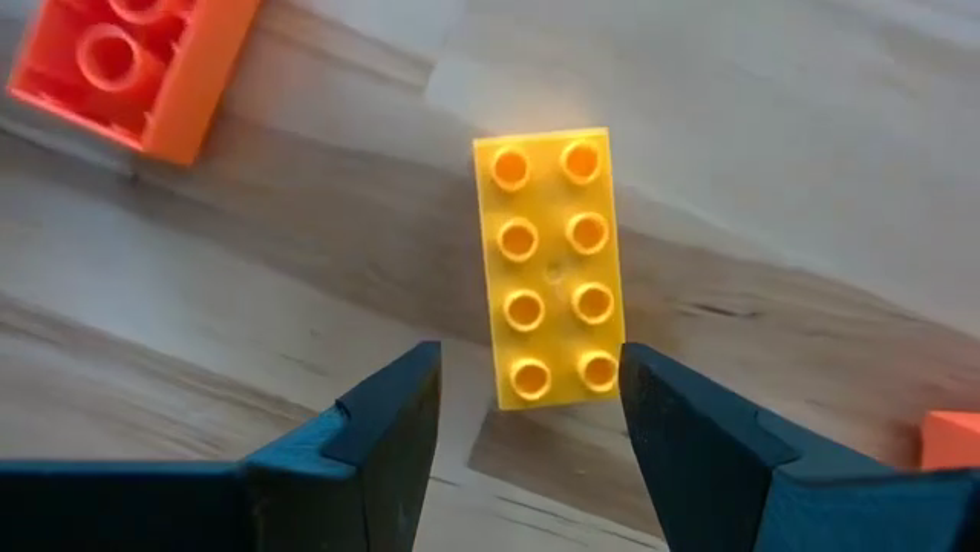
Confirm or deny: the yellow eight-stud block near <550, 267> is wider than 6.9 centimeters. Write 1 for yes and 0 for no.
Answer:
0
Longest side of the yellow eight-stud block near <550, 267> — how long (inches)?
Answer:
2.5 inches.
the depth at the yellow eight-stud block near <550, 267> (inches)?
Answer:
4.5 inches.
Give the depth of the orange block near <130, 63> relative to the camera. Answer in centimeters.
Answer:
11.2 centimeters.
